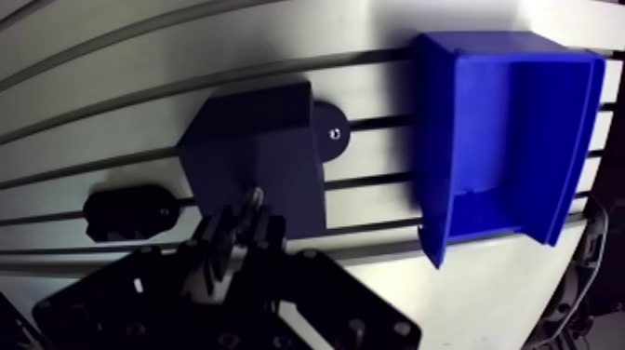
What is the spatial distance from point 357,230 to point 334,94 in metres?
0.13

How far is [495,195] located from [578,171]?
0.313 ft

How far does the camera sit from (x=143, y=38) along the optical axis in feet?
0.69

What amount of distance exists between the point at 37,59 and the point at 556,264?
555 millimetres

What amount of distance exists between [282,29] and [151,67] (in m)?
0.10

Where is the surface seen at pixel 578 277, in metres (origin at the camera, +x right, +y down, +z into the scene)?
(0.341, 0.118, 0.344)

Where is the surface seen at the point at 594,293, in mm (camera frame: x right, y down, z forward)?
(2293, 874, 2076)

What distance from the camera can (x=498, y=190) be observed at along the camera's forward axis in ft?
0.92

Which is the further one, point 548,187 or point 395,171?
point 395,171

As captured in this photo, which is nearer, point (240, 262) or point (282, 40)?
point (282, 40)

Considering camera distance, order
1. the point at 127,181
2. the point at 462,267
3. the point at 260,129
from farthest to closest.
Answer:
the point at 462,267 > the point at 127,181 > the point at 260,129

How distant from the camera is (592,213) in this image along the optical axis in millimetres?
301

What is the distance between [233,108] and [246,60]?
0.121 feet

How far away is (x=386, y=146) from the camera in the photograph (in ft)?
0.87

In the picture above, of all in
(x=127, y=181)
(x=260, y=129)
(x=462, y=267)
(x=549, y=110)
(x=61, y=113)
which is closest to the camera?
(x=260, y=129)

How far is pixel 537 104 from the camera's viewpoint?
21.8 cm

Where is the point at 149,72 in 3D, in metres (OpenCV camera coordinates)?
(-0.113, -0.080, 0.226)

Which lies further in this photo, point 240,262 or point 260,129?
point 240,262

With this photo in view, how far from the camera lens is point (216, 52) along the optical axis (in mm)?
221

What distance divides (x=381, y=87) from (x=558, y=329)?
1.478 ft

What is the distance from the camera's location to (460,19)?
0.20 m

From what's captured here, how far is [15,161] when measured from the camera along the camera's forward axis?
266 millimetres

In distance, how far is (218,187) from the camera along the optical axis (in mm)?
199
